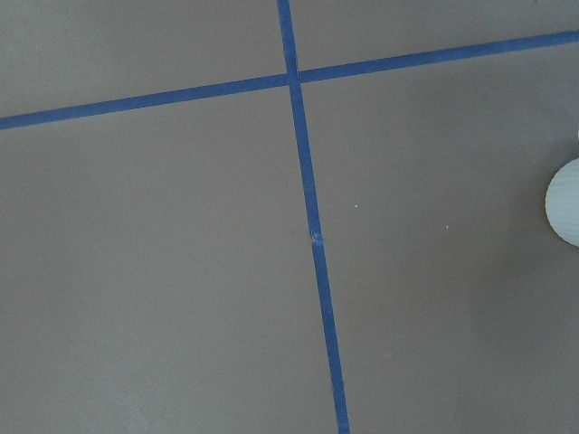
Say the depth of the spot at [564, 202]. Measure in inches.
Answer: 13.2 inches
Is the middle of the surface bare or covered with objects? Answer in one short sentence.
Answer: The middle of the surface is bare.
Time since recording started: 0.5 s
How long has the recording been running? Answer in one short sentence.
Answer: The recording has been running for 0.5 s.
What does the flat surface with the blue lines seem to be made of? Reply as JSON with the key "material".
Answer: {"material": "tile"}
Tell me how far into the scene the spot at pixel [308, 128] sits, measured from the camera. Measure in inches.
Answer: 13.9 inches
The spot at pixel [340, 240] closer than 30 inches to the lens?
Answer: yes
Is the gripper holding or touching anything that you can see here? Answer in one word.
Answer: No
